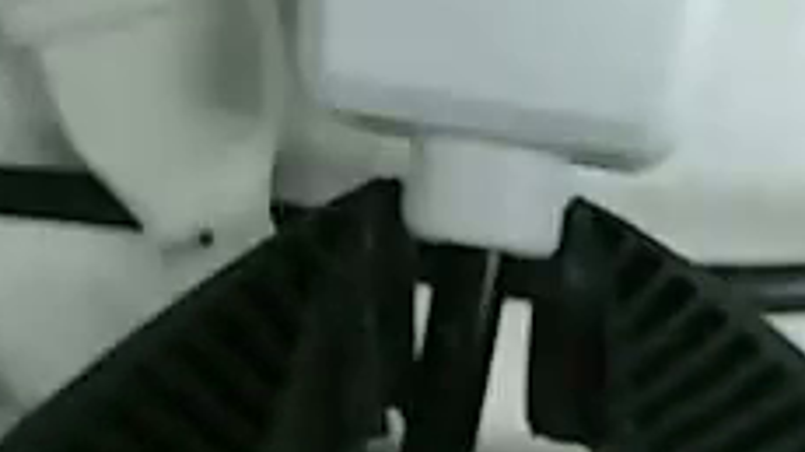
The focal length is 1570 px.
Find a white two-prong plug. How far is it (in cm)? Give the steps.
Location: (162, 54)
Edges: (8, 10), (278, 10)
Apparent span = 278 − 8 = 270 px
Actual span ≈ 2.3 cm
Depth = focal length × actual span / apparent span = 1570 × 2.3 / 270 = 13.4 cm
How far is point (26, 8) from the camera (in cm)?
13.4
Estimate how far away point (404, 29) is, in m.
0.12
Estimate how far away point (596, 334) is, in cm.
11.4
